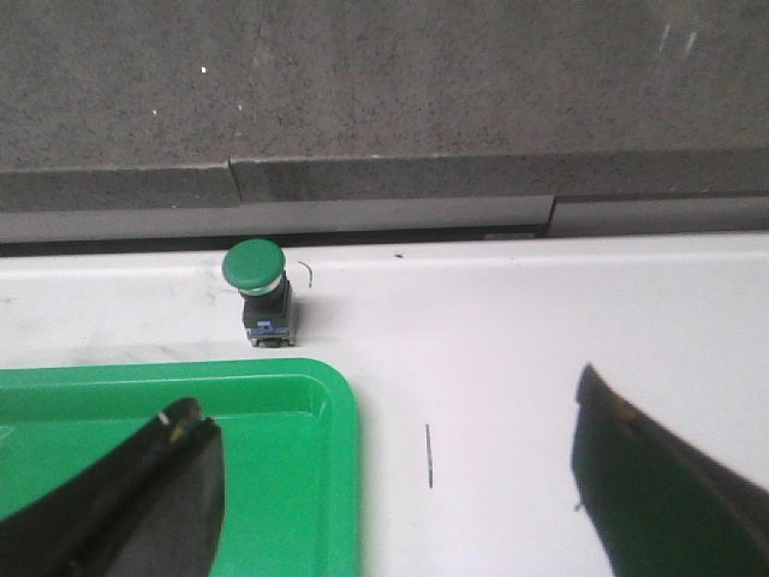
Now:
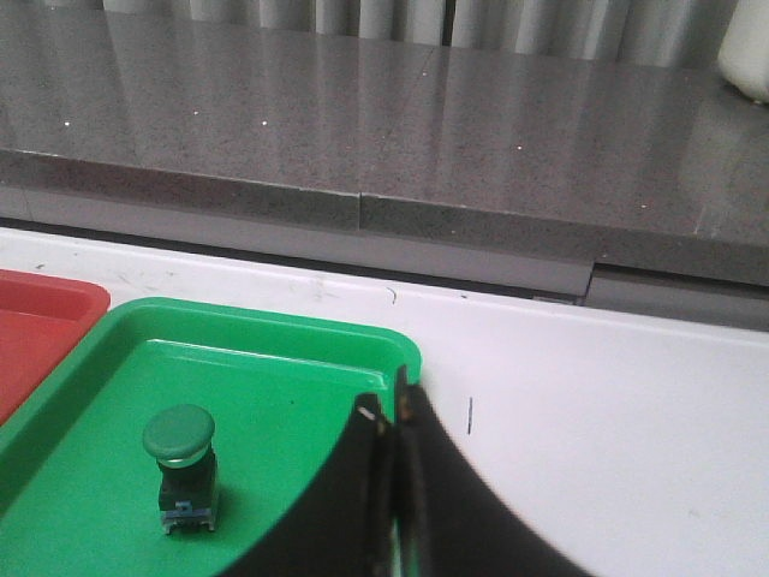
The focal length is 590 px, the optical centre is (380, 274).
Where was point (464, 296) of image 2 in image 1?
[399, 255]
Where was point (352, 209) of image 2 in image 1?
[223, 183]
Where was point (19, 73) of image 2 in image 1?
out of view
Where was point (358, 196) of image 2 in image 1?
[226, 165]
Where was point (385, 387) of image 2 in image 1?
[315, 436]
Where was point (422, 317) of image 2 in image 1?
[349, 304]
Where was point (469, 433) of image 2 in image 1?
[431, 486]
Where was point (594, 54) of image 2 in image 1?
out of view
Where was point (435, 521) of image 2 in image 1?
on the gripper
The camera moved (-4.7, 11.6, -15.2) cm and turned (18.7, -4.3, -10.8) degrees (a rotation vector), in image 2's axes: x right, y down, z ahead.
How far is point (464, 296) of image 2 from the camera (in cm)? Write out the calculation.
Match in image 1: (399, 255)
Lens distortion: small
Without the rotation = (399, 255) rotated by (-18.7, 4.3, 10.8) degrees = (430, 461)
Shift in y = 461 - 296 = 165 px
Pixels from centre = 461 - 274 = 187 px
Depth = (focal length * move down - pixels from centre * move ahead) / shift = (590 * 11.6 - 187 * (-15.2)) / 165 = (6844 - (-2842.4)) / 165 = 9686.4 / 165 = 58.7 cm
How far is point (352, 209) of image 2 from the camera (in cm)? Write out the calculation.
Match in image 1: (223, 183)
Lens distortion: small
Without the rotation = (223, 183) rotated by (-18.7, 4.3, 10.8) degrees = (271, 353)
Shift in y = 353 - 209 = 144 px
Pixels from centre = 353 - 274 = 79 px
Depth = (focal length * move down - pixels from centre * move ahead) / shift = (590 * 11.6 - 79 * (-15.2)) / 144 = (6844 - (-1200.8)) / 144 = 8044.8 / 144 = 55.9 cm
